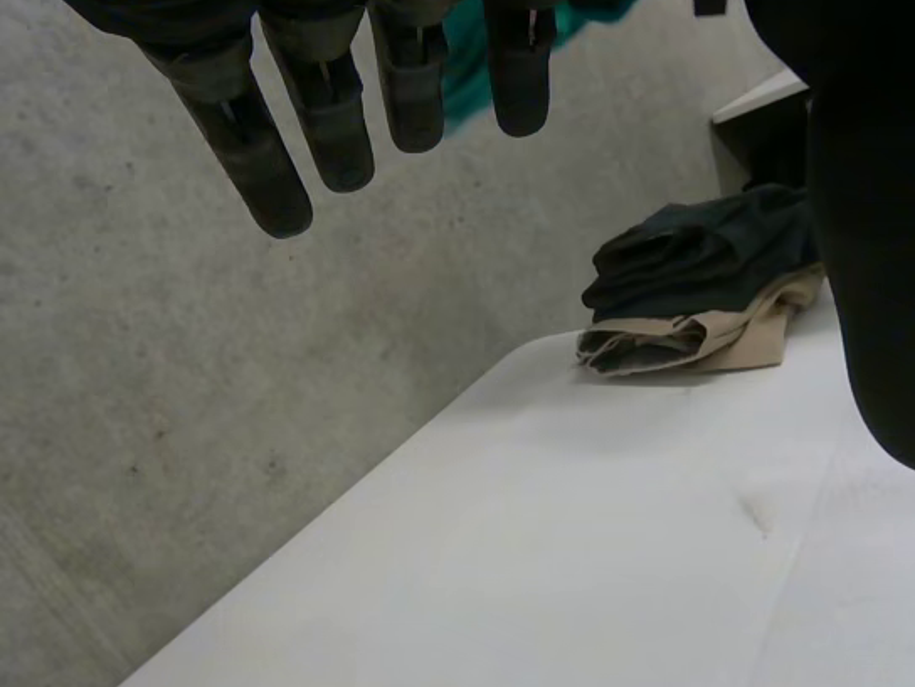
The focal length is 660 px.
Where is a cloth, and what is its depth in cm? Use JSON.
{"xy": [703, 342], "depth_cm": 58.3}
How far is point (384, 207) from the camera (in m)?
0.865
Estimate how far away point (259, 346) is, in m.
0.716
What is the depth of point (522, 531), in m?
0.518
